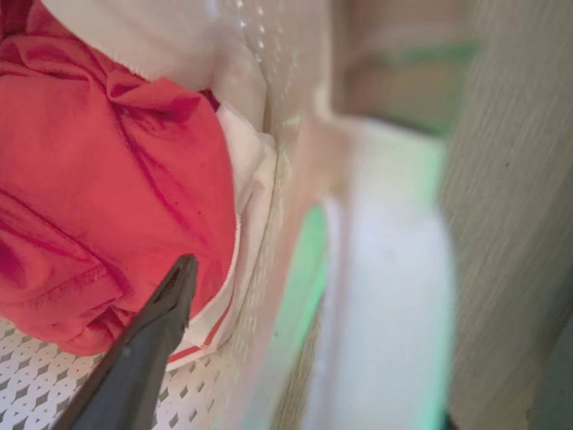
* **camera range to the surface at <482, 38>:** 15.6 cm.
* **spatial distance the surface at <496, 140> to the surface at <523, 76>:** 3.4 cm.
* **the surface at <566, 235> depth (from camera):** 18.7 cm.
* **range to the surface at <496, 140>:** 17.1 cm.
* **Euclidean the surface at <482, 38>–the surface at <518, 118>:** 4.6 cm.
* **lens-to-surface at <523, 76> distance:** 16.1 cm.
